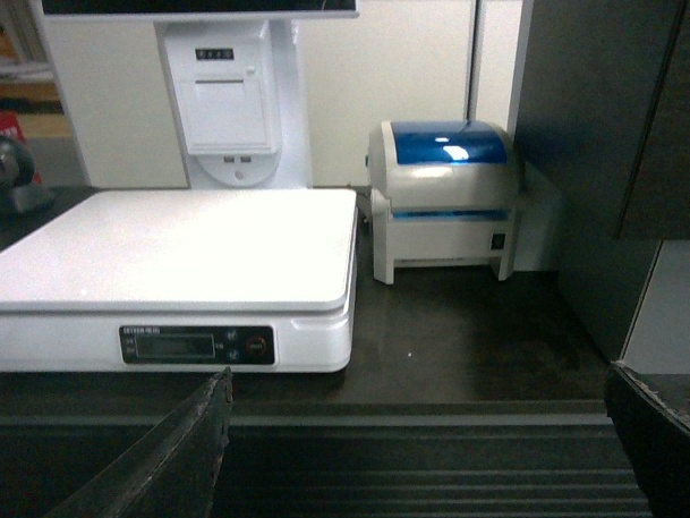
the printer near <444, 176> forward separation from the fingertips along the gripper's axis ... 0.412 m
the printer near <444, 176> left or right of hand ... Right
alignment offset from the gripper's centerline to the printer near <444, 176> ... Right: 0.063 m; down: 0.081 m
